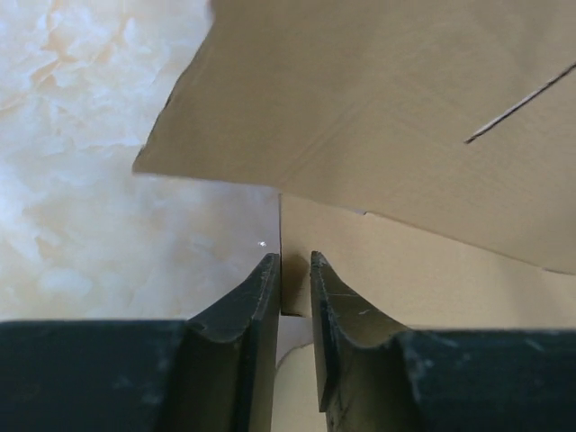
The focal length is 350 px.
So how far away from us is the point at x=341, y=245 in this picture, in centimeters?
17.7 centimeters.
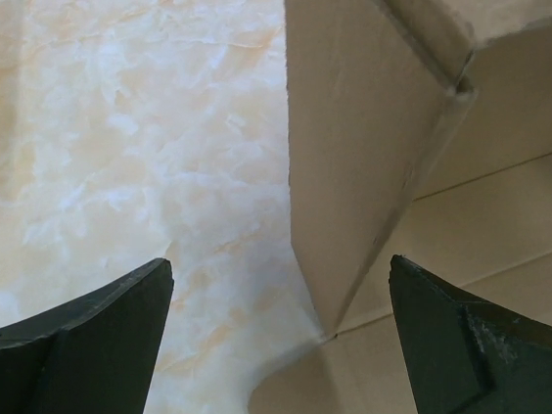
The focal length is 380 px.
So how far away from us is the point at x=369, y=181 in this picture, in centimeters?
8.2 centimeters.
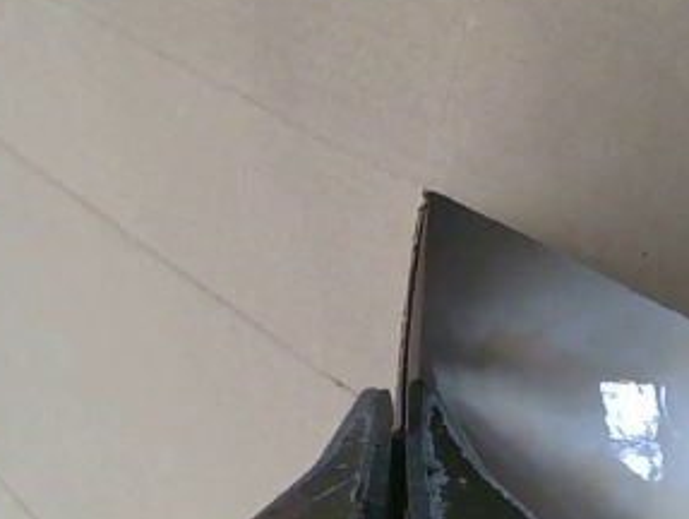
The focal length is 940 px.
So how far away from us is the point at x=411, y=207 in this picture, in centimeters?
18.7 centimeters.
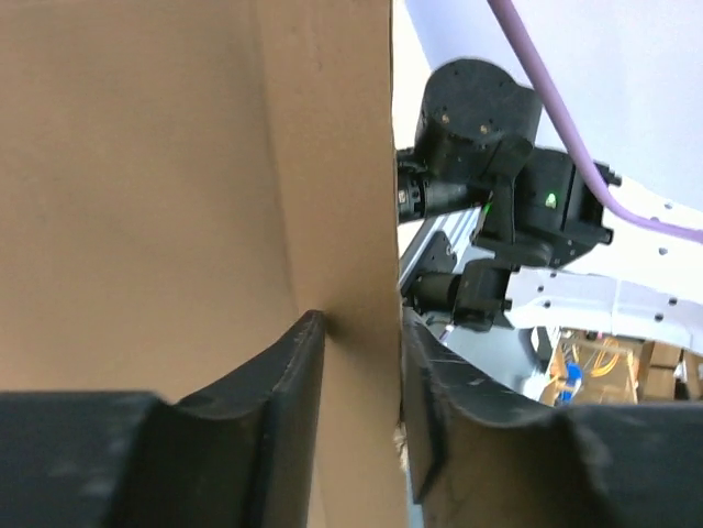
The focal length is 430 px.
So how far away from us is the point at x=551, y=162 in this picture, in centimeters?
30.6 centimeters.
